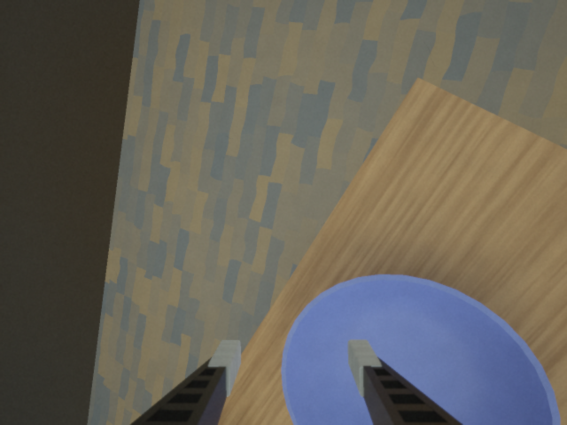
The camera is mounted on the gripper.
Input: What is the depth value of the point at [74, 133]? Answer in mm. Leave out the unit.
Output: 486
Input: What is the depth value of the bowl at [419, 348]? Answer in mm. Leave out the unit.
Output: 198
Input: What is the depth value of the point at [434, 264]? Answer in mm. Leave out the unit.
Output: 195
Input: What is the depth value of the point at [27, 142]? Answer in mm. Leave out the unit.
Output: 433
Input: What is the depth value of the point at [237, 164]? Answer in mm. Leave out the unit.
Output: 244
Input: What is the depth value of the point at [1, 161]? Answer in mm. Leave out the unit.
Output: 413
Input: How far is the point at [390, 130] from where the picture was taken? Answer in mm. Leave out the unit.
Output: 199
